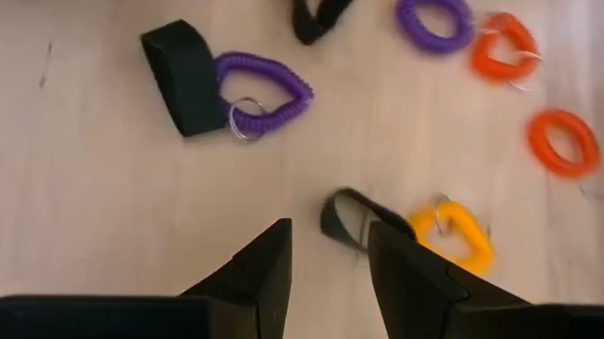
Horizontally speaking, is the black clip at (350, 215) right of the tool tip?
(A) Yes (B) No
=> (A) Yes
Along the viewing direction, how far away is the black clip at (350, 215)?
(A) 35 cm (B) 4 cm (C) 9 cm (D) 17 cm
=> (D) 17 cm
